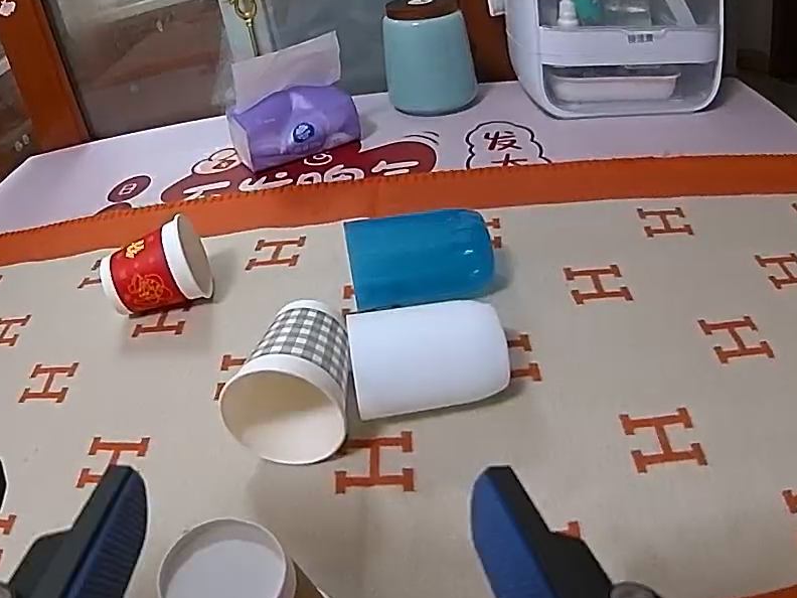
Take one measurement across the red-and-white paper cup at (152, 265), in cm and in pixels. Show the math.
Physical span ~ 6.1 cm
Opposite edges: (137, 240), (176, 305)
Span in the image = sqrt((176 - 137)**2 + (305 - 240)**2) = 76 px
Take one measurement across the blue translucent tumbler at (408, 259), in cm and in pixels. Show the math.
Physical span ~ 10.1 cm
Opposite edges: (349, 267), (492, 249)
Span in the image = sqrt((492 - 349)**2 + (267 - 249)**2) = 144 px
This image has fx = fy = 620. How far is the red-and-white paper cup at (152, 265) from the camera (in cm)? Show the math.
Depth = focal length * physical span / span in the image = 620 * 6.1 / 76 = 49.8 cm
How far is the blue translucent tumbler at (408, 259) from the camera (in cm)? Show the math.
Depth = focal length * physical span / span in the image = 620 * 10.1 / 144 = 43.5 cm
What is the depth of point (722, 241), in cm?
43.0
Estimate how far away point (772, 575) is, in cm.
22.8
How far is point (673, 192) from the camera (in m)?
0.498
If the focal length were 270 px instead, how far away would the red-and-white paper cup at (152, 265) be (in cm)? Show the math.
Depth = focal length * physical span / span in the image = 270 * 6.1 / 76 = 21.7 cm
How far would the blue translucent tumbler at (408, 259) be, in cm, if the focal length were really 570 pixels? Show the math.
Depth = focal length * physical span / span in the image = 570 * 10.1 / 144 = 40.0 cm
